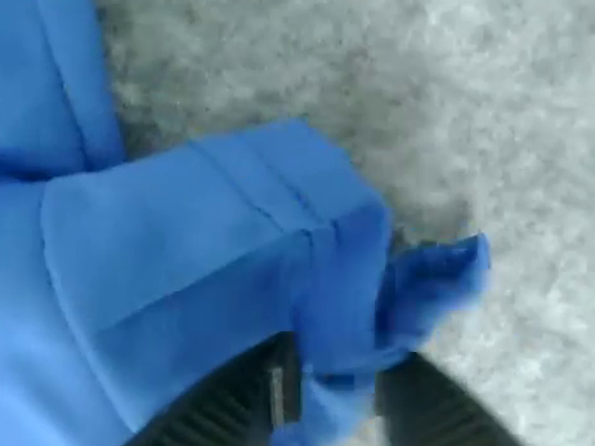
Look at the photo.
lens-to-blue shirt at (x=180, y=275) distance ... 11.0 centimeters
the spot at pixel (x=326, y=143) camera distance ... 11.6 centimeters
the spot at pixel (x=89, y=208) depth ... 10.8 centimeters
